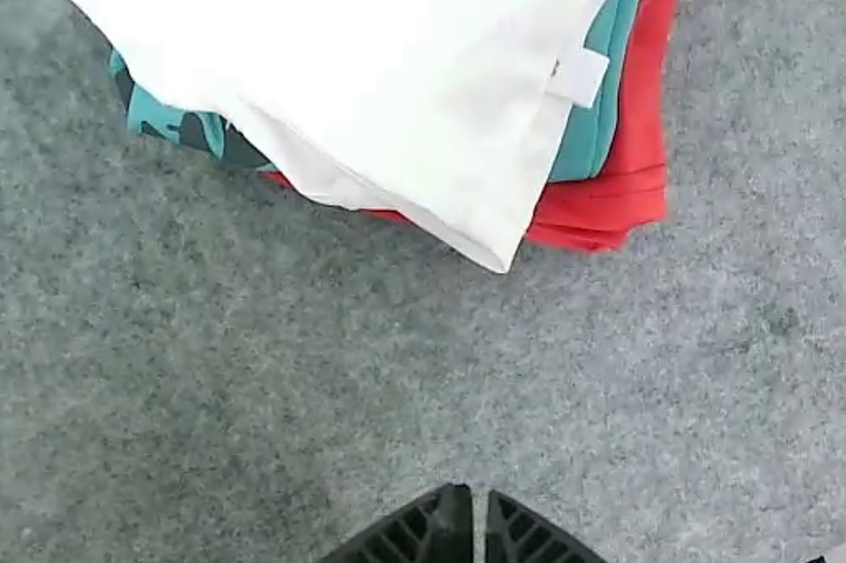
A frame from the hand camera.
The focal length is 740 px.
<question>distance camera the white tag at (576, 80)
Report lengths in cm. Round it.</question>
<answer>20</answer>
